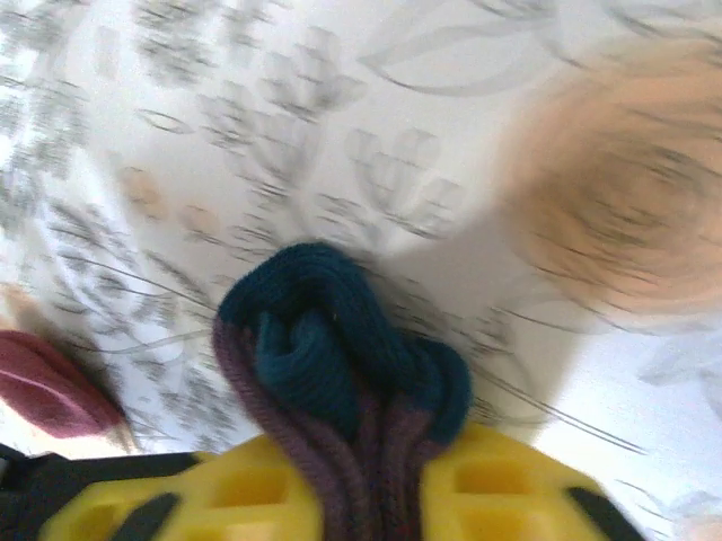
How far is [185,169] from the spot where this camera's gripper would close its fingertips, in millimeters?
71

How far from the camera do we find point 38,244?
0.147m

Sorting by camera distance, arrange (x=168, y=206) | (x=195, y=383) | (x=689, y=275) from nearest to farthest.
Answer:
1. (x=689, y=275)
2. (x=168, y=206)
3. (x=195, y=383)

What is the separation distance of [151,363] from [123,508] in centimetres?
5.1

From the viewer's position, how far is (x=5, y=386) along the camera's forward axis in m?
0.163

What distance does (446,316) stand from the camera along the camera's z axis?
0.082m

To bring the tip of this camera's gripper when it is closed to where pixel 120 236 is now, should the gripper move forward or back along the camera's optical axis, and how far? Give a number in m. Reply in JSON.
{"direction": "forward", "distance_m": 0.029}

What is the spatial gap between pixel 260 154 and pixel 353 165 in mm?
21

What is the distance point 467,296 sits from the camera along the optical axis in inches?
3.09

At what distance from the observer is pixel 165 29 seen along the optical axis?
83mm

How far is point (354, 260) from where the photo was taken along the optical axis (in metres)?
0.087

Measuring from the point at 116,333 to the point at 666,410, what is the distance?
15.6 cm

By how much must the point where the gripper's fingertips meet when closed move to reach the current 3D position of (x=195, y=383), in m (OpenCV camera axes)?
(-0.055, 0.001, 0.046)

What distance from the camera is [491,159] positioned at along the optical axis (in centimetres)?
6.6

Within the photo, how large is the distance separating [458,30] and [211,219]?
0.219 ft

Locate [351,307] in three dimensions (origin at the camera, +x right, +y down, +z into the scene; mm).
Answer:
(-2, 7, 83)

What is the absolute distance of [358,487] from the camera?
6.6cm

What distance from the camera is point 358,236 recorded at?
0.084m

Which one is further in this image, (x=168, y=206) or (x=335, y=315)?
(x=168, y=206)

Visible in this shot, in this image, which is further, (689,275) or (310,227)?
(310,227)

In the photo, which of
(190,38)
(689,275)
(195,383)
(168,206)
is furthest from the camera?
(195,383)

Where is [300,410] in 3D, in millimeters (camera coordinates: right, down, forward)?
(-11, 24, 74)

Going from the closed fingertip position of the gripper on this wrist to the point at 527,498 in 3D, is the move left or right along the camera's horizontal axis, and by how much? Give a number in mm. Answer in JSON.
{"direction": "right", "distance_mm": 21}

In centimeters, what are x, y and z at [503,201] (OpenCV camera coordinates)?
(2.1, -1.1, 6.8)

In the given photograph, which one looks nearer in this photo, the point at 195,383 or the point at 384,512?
the point at 384,512

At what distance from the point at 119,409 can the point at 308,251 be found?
141 mm

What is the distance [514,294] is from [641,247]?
0.020 metres
